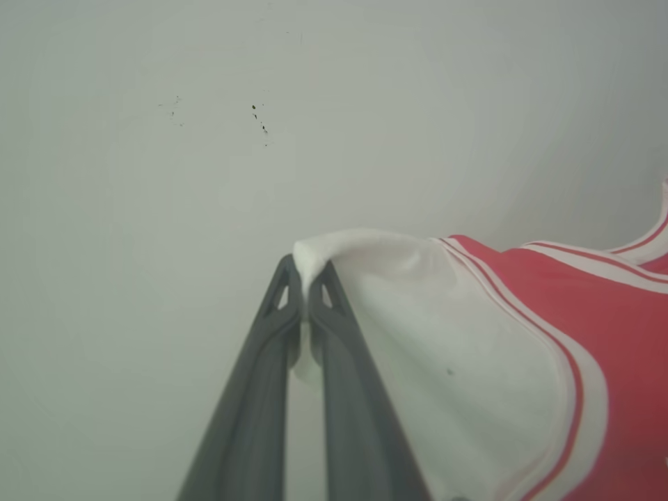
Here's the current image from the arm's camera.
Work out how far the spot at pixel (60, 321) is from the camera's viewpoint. 40.0 centimeters
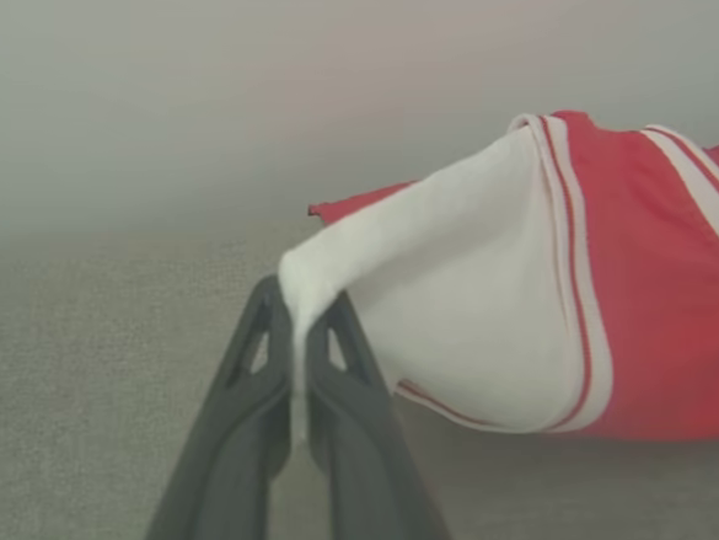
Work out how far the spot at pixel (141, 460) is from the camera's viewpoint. 25.2 centimeters
